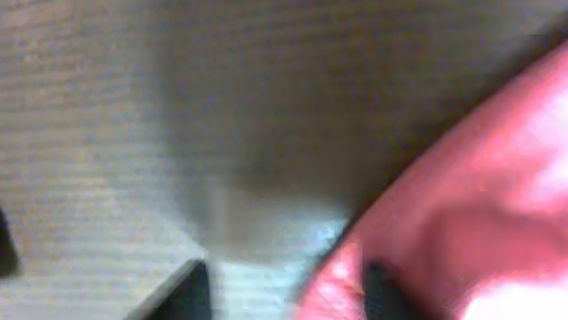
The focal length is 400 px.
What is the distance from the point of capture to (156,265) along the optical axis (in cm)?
11.3

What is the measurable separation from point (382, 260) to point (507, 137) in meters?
0.04

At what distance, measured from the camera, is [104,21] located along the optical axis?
89mm

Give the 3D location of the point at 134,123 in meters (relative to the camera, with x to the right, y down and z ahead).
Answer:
(-0.037, -0.009, 0.097)

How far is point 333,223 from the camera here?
0.323 ft

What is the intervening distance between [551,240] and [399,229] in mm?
31

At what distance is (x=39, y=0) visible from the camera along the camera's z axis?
90 mm

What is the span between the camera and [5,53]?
0.10 metres

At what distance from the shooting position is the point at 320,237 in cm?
10.0

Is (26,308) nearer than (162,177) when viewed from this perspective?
No

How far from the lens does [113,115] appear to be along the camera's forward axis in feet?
0.32

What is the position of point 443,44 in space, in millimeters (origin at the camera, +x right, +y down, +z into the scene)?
(32, -23, 78)

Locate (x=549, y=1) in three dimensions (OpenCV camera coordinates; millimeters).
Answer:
(50, -30, 72)

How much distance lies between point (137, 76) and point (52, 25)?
23 mm

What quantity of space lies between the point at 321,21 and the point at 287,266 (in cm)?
6.2

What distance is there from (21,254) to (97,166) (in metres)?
0.04

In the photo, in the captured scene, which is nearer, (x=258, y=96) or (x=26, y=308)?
(x=258, y=96)

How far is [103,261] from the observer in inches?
4.58

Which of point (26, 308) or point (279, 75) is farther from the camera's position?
point (26, 308)

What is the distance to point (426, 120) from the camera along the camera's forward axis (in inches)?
3.33
